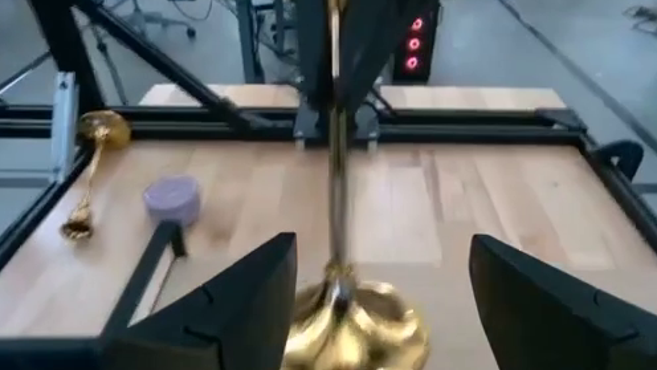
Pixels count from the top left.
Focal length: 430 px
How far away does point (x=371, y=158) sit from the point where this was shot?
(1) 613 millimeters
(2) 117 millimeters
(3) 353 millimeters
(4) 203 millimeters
(1) 613 millimeters
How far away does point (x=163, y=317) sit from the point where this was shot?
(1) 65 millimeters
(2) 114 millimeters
(1) 65 millimeters
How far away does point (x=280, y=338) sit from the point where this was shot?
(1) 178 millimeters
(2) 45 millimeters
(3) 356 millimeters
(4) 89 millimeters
(4) 89 millimeters
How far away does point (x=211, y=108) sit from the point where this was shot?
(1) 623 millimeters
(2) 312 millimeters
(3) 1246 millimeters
(1) 623 millimeters
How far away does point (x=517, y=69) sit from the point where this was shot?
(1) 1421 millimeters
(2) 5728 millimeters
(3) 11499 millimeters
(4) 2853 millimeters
(4) 2853 millimeters
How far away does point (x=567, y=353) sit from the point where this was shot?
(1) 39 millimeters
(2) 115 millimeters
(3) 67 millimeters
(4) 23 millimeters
(3) 67 millimeters
